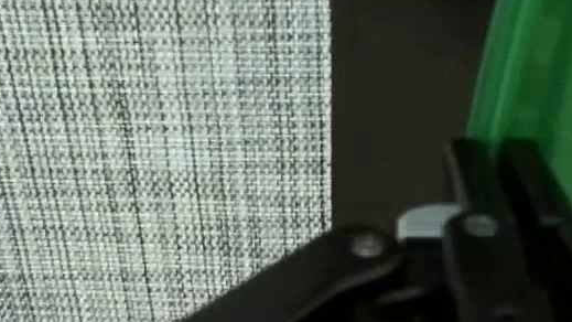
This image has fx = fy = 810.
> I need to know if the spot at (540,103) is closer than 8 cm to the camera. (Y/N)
N
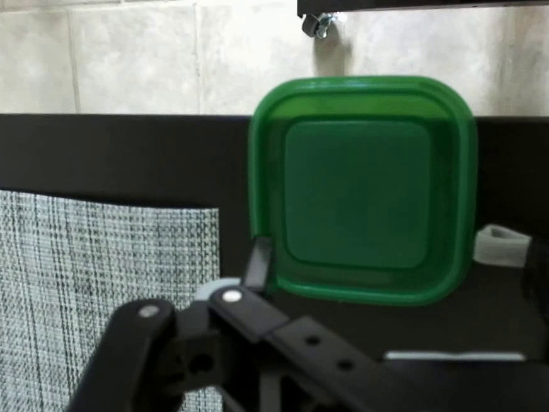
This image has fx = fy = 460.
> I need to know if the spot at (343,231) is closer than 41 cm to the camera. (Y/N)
Y
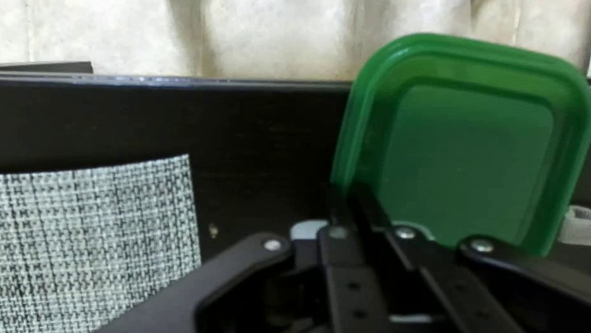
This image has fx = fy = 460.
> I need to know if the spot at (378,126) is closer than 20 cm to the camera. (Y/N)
Y
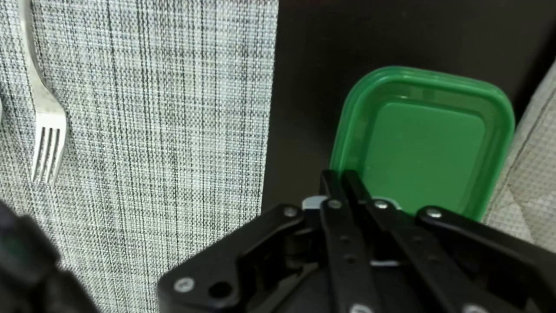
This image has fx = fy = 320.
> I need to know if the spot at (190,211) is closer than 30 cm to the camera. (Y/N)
Y
